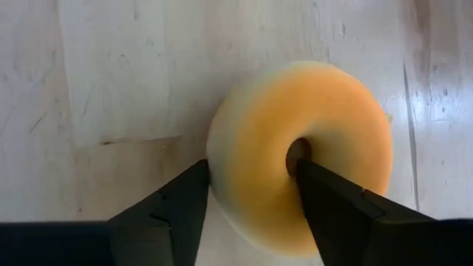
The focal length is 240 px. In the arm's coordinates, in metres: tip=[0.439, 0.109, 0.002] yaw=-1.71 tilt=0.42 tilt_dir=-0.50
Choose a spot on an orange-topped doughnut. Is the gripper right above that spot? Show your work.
Orange-topped doughnut: pixel (303, 148)
Going straight down, the gripper lands at: (259, 173)
Gap right in the image ≈ 0.021 m
Gap up in the image ≈ 0.011 m
Image right, in the arm's axes = (cos(yaw), sin(yaw)) = (cos(-1.71), sin(-1.71)) = (-0.139, -0.990)
Image up, in the arm's axes = (-sin(yaw), cos(yaw)) = (0.990, -0.139)
Move = gap right · image right + gap up · image up = 0.021 · (-0.139, -0.990) + 0.011 · (0.990, -0.139) = (0.008, -0.022) m
Goal = tip + move = (0.439, 0.109) + (0.008, -0.022) = (0.447, 0.087) m
Distance to move = √(0.008² + (-0.022)²) = 0.023 m
Lined up (within 0.02 m)? 0.023 ≥ 0.02, so no
